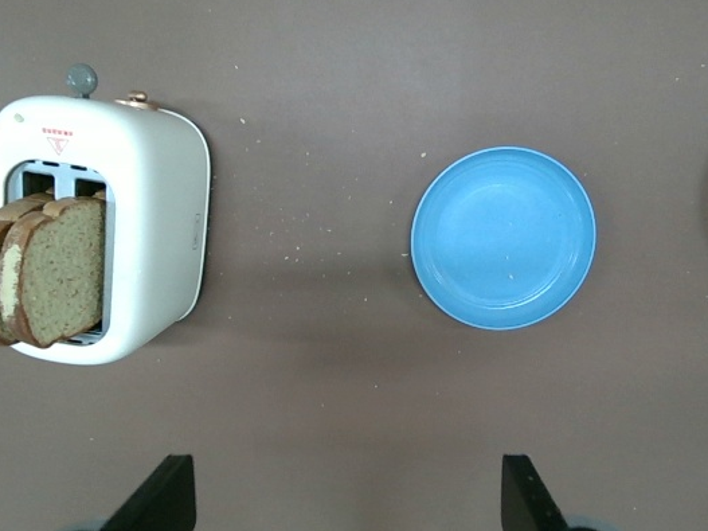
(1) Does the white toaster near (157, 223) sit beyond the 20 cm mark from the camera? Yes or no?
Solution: Yes
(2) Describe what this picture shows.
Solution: A white toaster with slices of bread in it sits on a grey-brown surface scattered with crumbs, with a blue plate to its right and two dark gripper fingers at the bottom edge.
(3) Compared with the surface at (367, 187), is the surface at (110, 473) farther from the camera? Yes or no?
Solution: Yes
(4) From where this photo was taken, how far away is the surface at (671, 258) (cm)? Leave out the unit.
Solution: 57
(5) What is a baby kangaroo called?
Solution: A joey
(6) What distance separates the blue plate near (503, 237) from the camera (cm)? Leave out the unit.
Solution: 57
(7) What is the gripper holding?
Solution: Nothing
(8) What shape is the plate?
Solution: Round
